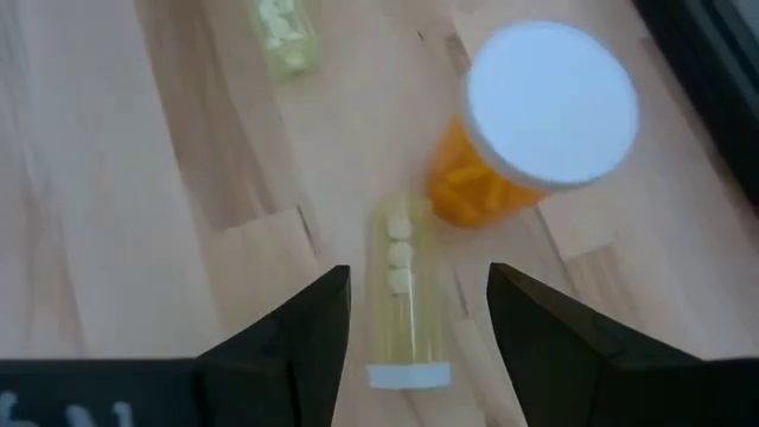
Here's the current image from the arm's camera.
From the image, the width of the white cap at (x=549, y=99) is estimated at 4.3 centimeters.
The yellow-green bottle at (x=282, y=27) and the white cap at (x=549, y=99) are 12.2 centimeters apart.
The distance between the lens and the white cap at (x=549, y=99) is 9.1 centimeters.
